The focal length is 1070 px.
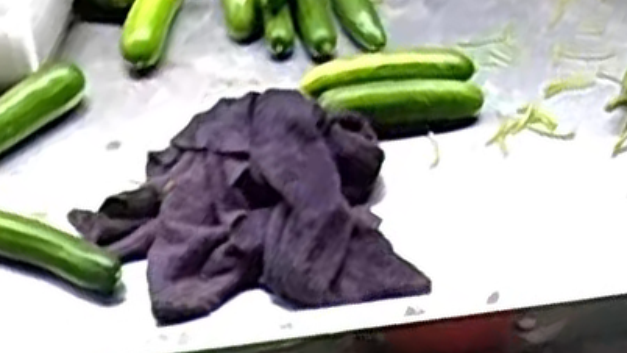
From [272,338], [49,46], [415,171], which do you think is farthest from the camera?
[49,46]

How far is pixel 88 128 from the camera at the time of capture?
882 millimetres

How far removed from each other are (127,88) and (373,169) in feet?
0.840

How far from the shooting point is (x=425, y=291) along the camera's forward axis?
0.692 meters

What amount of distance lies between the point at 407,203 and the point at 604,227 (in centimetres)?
14.1

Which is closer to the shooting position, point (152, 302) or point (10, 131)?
point (152, 302)

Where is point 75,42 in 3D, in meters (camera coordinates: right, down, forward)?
(-0.216, -0.121, 0.977)

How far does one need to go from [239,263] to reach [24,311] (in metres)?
0.166

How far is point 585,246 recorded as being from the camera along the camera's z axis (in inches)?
29.03

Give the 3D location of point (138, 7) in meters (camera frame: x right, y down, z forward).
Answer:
(-0.157, -0.151, 0.959)

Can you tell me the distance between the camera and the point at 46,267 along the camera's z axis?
0.727m

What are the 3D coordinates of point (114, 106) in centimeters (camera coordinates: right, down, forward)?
(-16.6, -5.8, 89.4)

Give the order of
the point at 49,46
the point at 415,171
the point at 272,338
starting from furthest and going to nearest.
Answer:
the point at 49,46 > the point at 415,171 > the point at 272,338

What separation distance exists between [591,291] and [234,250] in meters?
0.238

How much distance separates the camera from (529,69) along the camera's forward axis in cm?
88.9

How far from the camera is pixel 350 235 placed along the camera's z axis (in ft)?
2.341

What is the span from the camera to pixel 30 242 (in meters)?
0.739

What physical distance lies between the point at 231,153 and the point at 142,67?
206 mm

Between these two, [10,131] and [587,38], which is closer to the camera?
[10,131]

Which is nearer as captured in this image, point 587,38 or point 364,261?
point 364,261

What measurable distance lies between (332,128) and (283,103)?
0.043 meters

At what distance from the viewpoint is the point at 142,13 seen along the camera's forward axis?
3.110ft

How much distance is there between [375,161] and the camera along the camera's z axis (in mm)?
765
